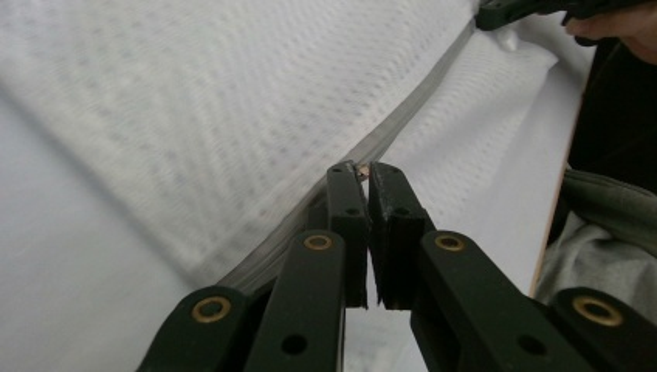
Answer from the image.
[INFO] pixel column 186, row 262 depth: 12 cm
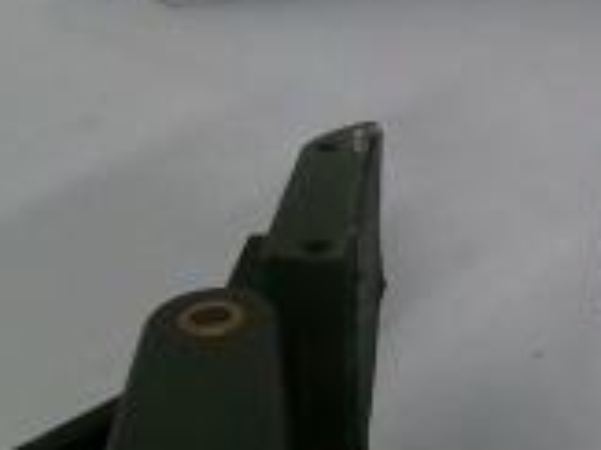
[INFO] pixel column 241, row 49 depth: 14 cm
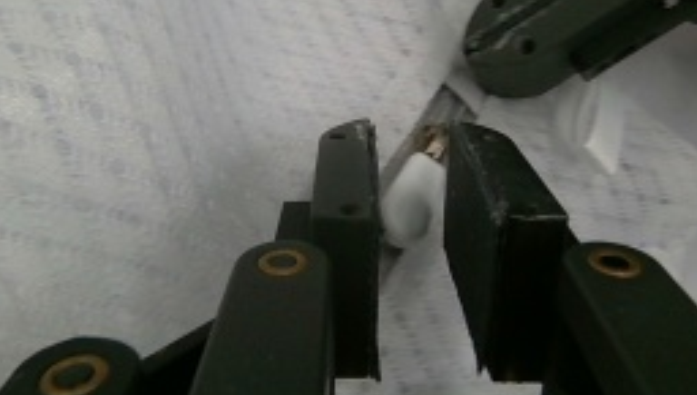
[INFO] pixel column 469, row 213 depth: 9 cm
